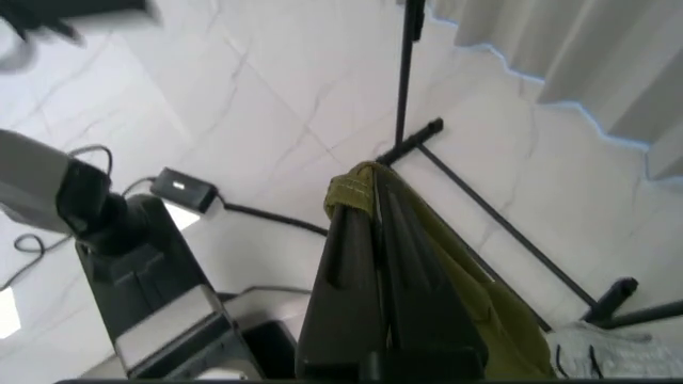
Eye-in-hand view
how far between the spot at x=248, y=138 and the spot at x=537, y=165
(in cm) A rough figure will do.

102

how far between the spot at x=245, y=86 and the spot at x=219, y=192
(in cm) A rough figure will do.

50

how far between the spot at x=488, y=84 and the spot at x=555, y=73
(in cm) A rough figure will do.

23

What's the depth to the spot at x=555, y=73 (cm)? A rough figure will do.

115

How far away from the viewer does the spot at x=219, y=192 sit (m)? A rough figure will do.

1.19

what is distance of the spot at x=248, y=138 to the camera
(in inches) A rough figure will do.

51

